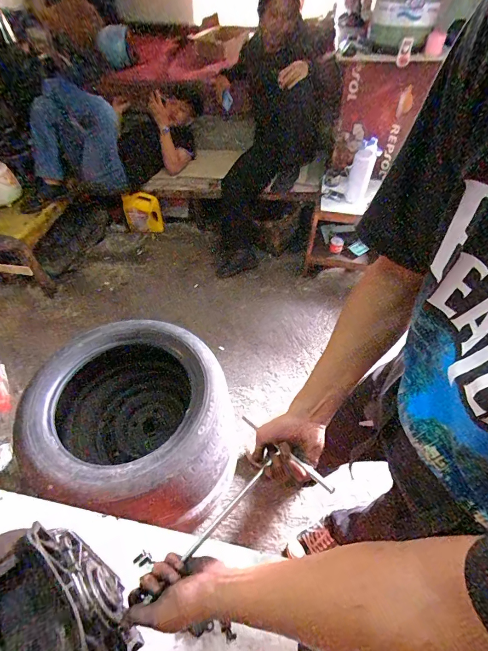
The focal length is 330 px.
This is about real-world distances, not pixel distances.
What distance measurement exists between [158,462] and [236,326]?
1.034 meters

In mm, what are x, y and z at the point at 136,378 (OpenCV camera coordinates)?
(-359, 177, 1108)

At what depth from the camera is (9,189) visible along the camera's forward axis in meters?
1.770

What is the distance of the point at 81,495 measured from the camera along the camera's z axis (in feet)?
2.464

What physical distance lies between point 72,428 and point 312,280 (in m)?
1.369

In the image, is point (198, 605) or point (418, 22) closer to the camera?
point (198, 605)

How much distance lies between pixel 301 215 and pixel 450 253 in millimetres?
1549

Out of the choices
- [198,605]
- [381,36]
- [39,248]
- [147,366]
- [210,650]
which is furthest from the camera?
[39,248]

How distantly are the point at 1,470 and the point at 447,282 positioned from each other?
5.198 ft

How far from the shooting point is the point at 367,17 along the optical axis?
1.314 meters

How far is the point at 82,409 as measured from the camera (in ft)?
3.444

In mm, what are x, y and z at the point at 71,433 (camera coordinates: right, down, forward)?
(-536, 334, 1028)

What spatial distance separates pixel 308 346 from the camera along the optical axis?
163.8cm

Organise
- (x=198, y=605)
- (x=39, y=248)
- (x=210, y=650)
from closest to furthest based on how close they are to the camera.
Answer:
(x=198, y=605) < (x=210, y=650) < (x=39, y=248)

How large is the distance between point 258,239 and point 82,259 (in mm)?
987

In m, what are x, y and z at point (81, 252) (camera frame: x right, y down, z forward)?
(-0.894, -0.404, 1.832)

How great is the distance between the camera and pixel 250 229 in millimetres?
1773

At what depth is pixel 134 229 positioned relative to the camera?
1.894 m

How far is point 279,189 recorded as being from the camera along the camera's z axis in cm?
165.8

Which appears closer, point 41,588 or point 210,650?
point 41,588

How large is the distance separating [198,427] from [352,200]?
1.249 m

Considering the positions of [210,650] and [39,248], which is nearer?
[210,650]

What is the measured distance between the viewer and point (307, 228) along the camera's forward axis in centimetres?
180.6
